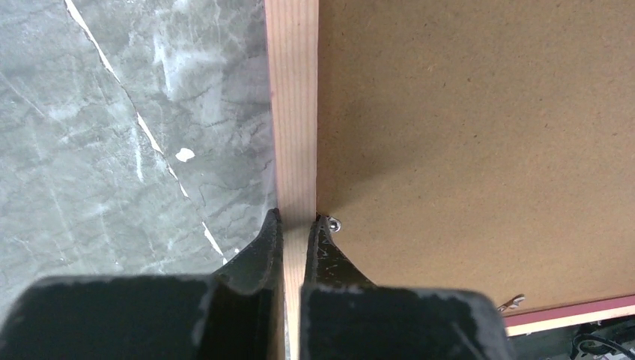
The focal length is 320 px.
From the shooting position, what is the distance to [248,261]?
0.088m

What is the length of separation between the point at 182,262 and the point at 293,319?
140 mm

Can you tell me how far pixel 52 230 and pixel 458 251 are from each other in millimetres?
206

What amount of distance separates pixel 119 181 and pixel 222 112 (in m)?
0.054

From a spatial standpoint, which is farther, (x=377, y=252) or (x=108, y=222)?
(x=377, y=252)

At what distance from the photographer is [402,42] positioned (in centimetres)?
11.2

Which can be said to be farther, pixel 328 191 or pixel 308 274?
pixel 328 191

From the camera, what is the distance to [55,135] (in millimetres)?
119

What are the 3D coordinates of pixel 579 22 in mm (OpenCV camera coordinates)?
(96, -58, 116)

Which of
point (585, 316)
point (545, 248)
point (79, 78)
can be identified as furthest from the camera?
point (585, 316)

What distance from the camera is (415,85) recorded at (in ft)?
0.402

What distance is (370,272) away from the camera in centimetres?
18.7

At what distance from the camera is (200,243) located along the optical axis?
0.162 meters

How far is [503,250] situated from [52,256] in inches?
9.49

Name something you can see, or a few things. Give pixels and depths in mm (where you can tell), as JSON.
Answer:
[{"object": "small metal clip", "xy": [335, 223]}, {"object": "board", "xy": [464, 135], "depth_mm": 139}]

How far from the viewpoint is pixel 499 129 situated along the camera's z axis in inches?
5.46

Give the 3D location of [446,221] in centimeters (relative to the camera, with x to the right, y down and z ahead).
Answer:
(6.9, 2.1, 17.0)

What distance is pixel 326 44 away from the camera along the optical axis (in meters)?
0.110
